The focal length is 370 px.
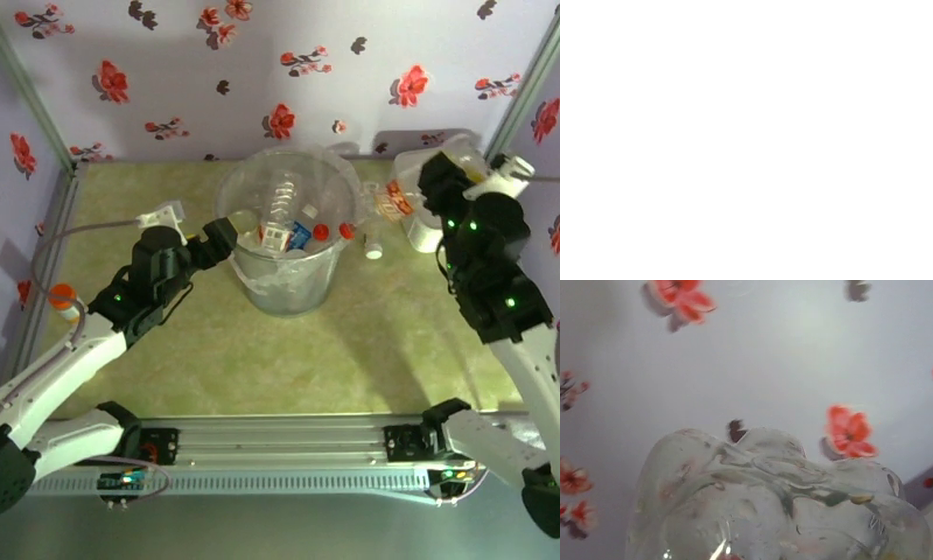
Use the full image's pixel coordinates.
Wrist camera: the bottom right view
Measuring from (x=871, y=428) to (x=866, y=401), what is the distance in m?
0.047

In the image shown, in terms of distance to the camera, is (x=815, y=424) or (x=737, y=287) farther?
(x=815, y=424)

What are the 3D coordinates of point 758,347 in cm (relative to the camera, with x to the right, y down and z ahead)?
(1.7, -10.3, 53.6)

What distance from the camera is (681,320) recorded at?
1.710 feet

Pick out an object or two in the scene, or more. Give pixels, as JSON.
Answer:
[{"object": "clear plastic bottle", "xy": [777, 534]}]

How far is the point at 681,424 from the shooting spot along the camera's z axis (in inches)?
22.51

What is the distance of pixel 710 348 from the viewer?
0.535m

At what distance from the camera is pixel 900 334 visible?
535 millimetres

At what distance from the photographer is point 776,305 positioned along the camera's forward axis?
0.518 m

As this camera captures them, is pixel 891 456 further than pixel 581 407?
Yes

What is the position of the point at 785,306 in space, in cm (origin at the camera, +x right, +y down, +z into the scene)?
(5.4, -15.7, 51.9)

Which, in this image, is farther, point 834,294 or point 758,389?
point 758,389

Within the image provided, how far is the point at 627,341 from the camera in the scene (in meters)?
0.529

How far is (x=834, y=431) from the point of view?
58.2 cm

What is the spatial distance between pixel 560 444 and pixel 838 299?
0.466 metres

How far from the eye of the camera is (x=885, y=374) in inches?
21.80

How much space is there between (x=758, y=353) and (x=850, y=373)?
14.3cm

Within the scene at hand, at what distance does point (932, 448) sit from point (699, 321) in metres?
0.422
